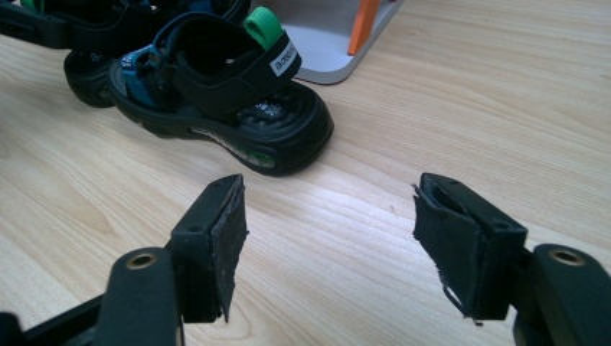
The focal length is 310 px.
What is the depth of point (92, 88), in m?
0.272
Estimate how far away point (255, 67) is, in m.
0.170
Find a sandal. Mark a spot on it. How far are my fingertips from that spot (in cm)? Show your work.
Where the fingertips would meet: at (329, 197), depth ≈ 11.2 cm
Sandal: at (205, 87), depth ≈ 18.8 cm
Forward = object depth - fingertip depth = 18.8 - 11.2 = 7.6 cm
Right of the fingertips ≈ -6.8 cm
Down from the fingertips ≈ -6.0 cm
Straight-line distance = sqrt(forward^2 + right^2 + down^2) = sqrt(7.6^2 + (-6.8)^2 + (-6.0)^2) = 11.8 cm
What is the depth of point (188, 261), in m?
0.069
